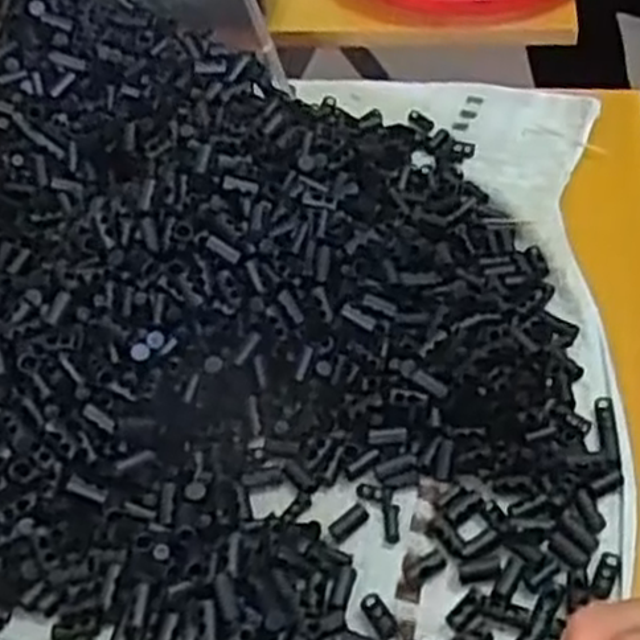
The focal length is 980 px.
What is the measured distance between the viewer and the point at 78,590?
43.2 cm

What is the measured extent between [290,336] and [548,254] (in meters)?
0.154

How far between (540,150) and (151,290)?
0.885 feet

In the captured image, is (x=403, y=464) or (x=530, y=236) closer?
(x=403, y=464)

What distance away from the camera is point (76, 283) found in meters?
0.486

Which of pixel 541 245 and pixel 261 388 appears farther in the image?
pixel 541 245

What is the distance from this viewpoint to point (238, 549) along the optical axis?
1.407 ft

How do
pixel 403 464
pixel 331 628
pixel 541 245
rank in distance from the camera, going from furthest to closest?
pixel 541 245, pixel 403 464, pixel 331 628

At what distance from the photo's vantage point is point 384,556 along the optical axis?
0.437m

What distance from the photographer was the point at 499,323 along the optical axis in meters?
0.497

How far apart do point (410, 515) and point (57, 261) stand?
212 millimetres

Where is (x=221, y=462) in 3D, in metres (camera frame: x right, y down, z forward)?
(-0.044, 0.065, 0.469)

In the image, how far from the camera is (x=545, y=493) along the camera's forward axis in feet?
1.431

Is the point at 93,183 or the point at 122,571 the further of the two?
the point at 93,183

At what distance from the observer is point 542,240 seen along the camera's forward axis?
1.784 feet

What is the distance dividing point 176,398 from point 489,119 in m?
0.295

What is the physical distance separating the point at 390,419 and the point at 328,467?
0.118 feet

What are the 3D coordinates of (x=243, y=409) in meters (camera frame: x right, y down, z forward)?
(-0.036, 0.042, 0.490)

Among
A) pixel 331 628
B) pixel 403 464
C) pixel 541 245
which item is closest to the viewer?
pixel 331 628

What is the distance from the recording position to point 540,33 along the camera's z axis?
0.728 meters

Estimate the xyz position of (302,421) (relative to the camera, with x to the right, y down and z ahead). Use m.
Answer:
(-0.007, 0.047, 0.476)

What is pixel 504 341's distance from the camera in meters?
0.484

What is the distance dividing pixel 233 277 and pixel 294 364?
0.171ft
